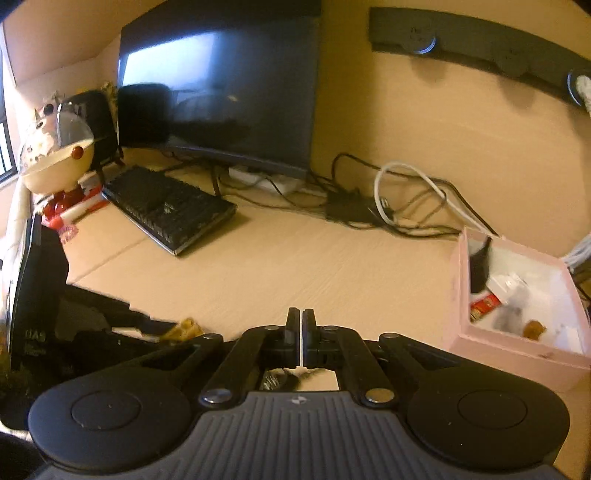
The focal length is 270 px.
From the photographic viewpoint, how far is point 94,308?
0.191 metres

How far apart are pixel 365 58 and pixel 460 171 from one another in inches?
10.05

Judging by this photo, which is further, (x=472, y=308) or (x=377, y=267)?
(x=377, y=267)

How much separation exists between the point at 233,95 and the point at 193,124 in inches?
5.37

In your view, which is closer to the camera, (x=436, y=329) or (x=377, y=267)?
(x=436, y=329)

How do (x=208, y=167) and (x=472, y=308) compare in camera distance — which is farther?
(x=208, y=167)

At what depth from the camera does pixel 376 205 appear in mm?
427

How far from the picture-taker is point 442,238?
1.458 ft

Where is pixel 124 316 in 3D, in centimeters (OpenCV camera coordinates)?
(-17.0, 6.6, 22.8)

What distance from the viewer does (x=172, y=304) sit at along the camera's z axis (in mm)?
321

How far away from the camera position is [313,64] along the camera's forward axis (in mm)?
330

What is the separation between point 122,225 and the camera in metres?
0.473

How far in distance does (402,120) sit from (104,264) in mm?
559

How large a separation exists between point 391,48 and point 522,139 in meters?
0.260

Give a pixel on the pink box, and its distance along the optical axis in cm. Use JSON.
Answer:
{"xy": [517, 355], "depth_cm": 19.4}

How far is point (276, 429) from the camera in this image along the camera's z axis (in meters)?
0.046

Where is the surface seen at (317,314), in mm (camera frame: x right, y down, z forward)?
(23, 75, 316)

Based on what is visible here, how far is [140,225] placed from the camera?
444 millimetres
